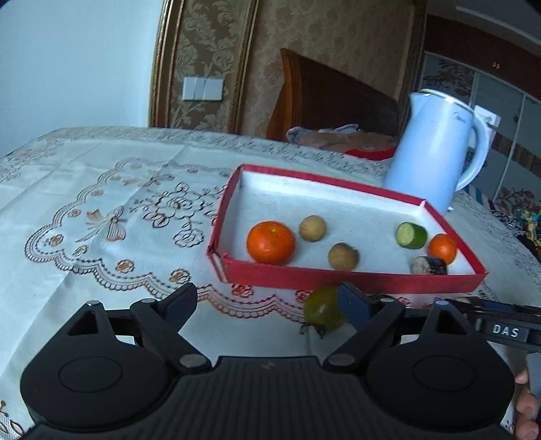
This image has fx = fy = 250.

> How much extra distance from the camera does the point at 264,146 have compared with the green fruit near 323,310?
about 40.0 centimetres
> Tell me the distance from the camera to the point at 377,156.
about 125.9 centimetres
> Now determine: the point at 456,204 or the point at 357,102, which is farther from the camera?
the point at 357,102
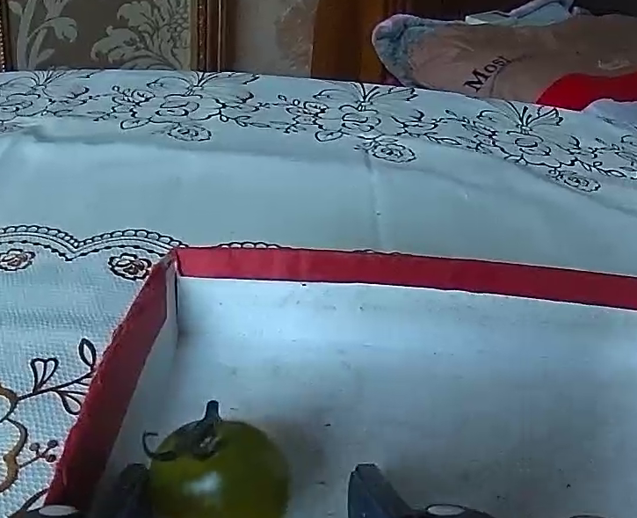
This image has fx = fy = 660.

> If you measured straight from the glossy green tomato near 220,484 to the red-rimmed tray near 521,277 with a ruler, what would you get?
about 13.3 centimetres
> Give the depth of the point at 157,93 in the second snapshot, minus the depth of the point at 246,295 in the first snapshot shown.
24.7 centimetres
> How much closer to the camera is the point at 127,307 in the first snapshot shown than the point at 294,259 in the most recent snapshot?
5.4 centimetres
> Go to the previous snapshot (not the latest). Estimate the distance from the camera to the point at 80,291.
about 15.6 centimetres
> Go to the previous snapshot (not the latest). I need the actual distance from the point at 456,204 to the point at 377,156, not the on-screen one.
about 80.8 centimetres
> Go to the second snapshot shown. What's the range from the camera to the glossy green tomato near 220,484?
about 13.5 centimetres
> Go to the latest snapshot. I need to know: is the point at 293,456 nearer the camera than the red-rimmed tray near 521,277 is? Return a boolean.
true
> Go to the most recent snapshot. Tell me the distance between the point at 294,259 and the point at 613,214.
about 22.9 centimetres
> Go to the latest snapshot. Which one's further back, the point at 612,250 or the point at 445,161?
the point at 445,161
